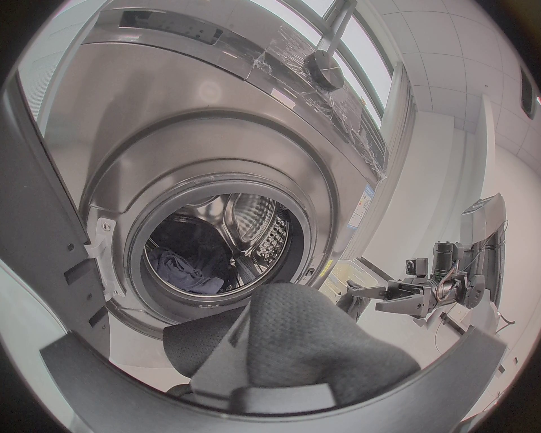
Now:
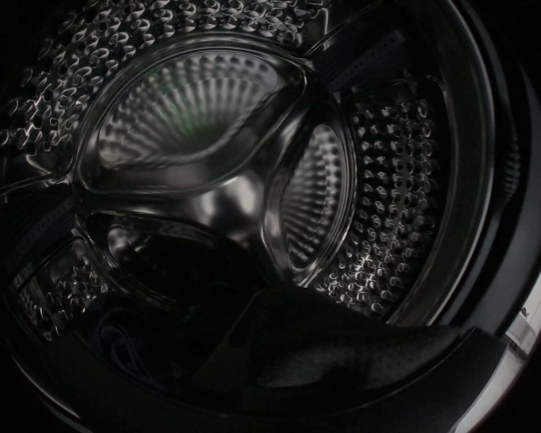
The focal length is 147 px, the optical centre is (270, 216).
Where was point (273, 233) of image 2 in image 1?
[229, 222]
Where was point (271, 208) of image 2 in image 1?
[228, 211]
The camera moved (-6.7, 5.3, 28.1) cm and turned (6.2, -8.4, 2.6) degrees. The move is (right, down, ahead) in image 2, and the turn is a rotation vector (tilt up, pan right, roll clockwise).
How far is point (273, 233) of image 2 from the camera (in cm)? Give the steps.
In image 1: (229, 222)
Lens distortion: small
Without the rotation = (229, 222) rotated by (-6.2, 8.4, -2.6) degrees = (252, 239)
Disparity in x = 252 - 273 = -21 px
Pixels from centre = 252 - 270 = -18 px
Depth = (focal length * move right - pixels from centre * move ahead) / disparity = (147 * (-6.7) - (-18) * 28.1) / (-21) = (-984.9 - (-505.8)) / (-21) = -479.1 / (-21) = 22.8 cm
